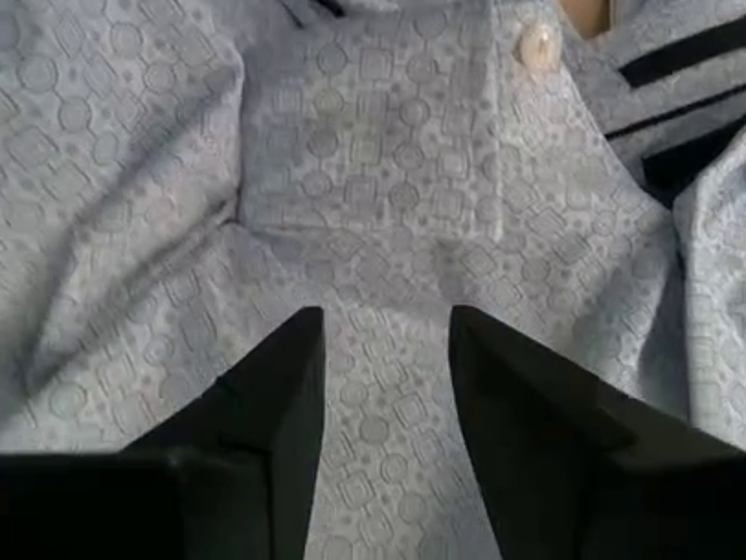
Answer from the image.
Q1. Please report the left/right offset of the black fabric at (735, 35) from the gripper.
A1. It's 4.9 inches to the right.

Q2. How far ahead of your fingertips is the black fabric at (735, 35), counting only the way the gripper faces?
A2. About 4.6 inches along the axis.

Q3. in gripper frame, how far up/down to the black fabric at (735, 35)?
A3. Go 2.0 inches up.

